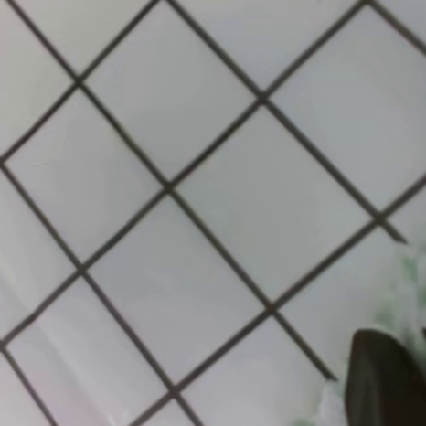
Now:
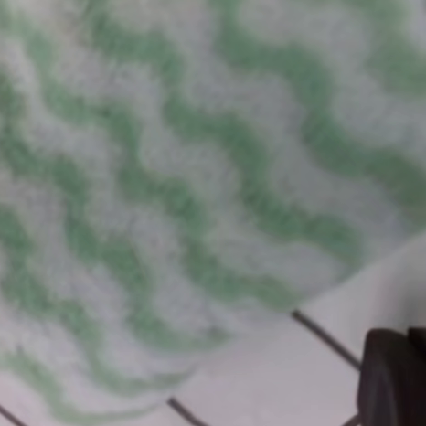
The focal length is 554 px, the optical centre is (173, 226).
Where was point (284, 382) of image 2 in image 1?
out of view
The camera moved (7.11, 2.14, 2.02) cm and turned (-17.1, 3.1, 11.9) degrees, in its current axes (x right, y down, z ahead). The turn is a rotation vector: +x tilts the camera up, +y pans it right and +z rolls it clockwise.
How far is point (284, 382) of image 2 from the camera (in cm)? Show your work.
In image 1: out of view, so can't triangulate
Estimated depth ≈ 16.0 cm
